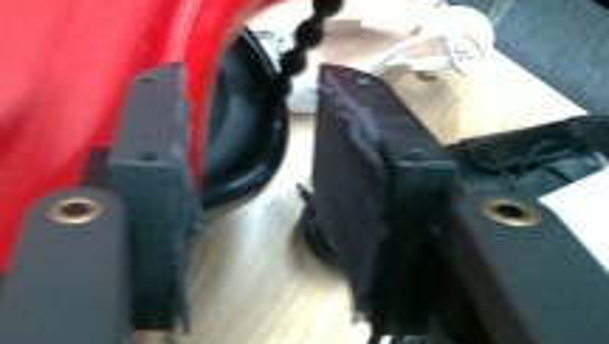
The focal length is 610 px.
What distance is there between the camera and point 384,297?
0.09m

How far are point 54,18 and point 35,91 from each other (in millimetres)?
17

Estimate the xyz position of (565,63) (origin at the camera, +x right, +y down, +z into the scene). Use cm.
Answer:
(60.2, -26.1, 155.0)

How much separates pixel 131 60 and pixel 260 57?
24.8 cm

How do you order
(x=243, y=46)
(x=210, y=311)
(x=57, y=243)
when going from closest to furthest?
(x=57, y=243), (x=243, y=46), (x=210, y=311)

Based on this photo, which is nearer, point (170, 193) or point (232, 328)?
point (170, 193)

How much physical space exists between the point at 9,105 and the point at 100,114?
2.0 cm

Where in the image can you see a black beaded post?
[308,29]

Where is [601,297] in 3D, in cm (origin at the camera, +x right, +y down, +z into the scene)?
(2.8, 1.2, 6.7)

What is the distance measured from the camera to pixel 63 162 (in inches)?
5.07

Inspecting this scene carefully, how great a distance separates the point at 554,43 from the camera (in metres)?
1.57

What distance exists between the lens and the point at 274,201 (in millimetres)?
478

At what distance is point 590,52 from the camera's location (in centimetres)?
159.0

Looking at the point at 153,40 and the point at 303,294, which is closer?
the point at 153,40

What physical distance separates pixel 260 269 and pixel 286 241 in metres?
0.03

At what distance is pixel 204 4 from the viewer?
0.438 feet

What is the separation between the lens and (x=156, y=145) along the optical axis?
78mm

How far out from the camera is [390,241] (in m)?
0.09
